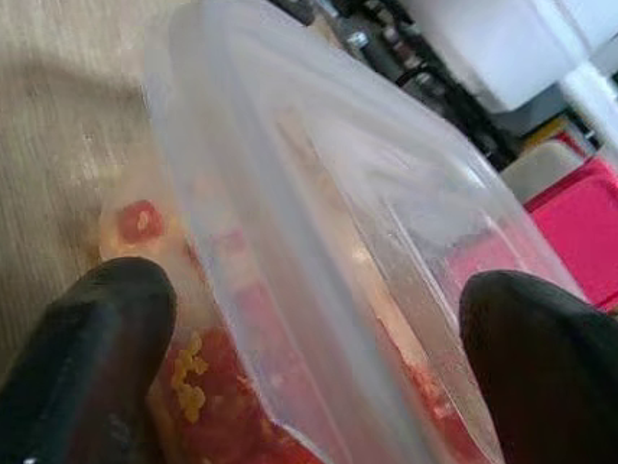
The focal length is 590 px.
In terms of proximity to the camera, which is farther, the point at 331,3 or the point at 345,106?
the point at 331,3

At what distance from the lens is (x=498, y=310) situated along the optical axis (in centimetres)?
9.2

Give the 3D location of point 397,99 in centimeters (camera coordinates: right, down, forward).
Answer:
(3.0, -4.6, 20.3)

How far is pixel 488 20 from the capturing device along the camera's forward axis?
512mm

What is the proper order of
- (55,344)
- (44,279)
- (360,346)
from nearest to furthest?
(55,344) < (360,346) < (44,279)

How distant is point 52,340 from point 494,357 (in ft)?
0.211

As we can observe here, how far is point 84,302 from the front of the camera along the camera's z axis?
7.4 centimetres

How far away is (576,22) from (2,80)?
503 mm

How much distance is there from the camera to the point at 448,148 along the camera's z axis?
22.8 centimetres

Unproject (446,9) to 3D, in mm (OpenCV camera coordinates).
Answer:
(120, -195, 520)

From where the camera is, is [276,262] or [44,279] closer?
[276,262]

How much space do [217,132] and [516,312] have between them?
0.055m

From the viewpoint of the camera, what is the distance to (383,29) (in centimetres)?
56.6

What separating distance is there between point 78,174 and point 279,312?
82mm

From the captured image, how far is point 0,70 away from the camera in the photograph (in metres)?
0.143

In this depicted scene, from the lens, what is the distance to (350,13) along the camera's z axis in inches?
20.64

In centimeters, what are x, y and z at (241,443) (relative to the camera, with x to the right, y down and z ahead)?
(-1.4, 4.3, 11.6)

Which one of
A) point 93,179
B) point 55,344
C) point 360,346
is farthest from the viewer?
point 93,179

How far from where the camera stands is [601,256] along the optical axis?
0.280 metres

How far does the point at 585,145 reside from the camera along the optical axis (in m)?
0.738

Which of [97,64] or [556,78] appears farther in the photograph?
[556,78]

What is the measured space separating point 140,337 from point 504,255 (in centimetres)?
16.8
